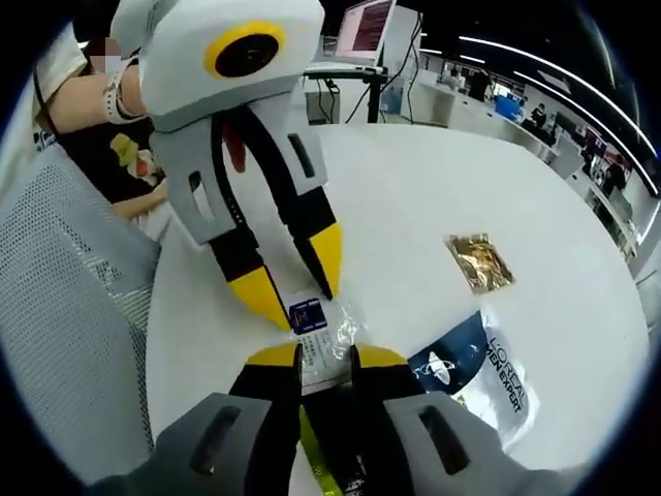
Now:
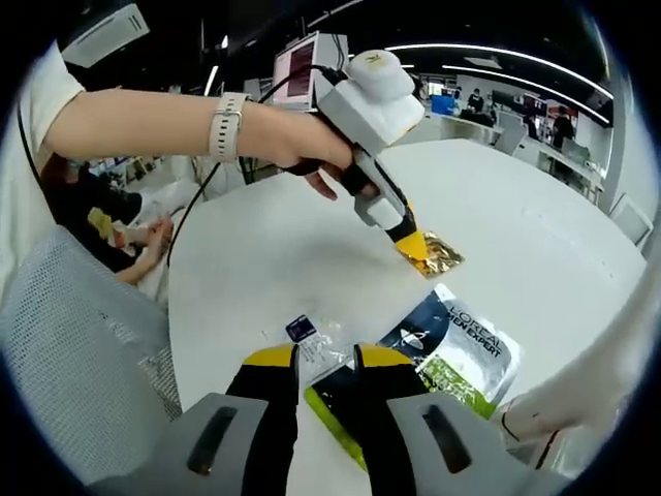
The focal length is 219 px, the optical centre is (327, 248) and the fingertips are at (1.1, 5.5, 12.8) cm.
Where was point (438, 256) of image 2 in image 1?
[490, 268]
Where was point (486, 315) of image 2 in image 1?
[521, 357]
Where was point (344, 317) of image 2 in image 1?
[367, 316]
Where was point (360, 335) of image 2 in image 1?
[380, 342]
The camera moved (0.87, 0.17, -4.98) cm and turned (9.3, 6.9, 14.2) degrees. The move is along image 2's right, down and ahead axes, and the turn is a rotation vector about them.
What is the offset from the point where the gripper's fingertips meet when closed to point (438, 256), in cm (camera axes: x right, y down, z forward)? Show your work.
In image 1: (490, 268)
Lens distortion: too large to triangulate
Estimated depth ~ 22.9 cm
Right of the camera ~ 12.8 cm
Down from the camera ~ 0.9 cm
Offset = (right, down, depth) - fingertips = (12.8, 0.9, 22.9) - (1.1, 5.5, 12.8) = (11.7, -4.6, 10.1) cm
Would the fingertips close on that exact spot? no
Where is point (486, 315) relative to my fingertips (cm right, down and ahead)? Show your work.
In image 1: (521, 357)
Lens distortion: too large to triangulate
Estimated depth ~ 16.0 cm
Right of the camera ~ 15.1 cm
Down from the camera ~ 6.3 cm
Offset = (right, down, depth) - fingertips = (15.1, 6.3, 16.0) - (1.1, 5.5, 12.8) = (14.0, 0.8, 3.2) cm
Would the fingertips close on that exact spot? no
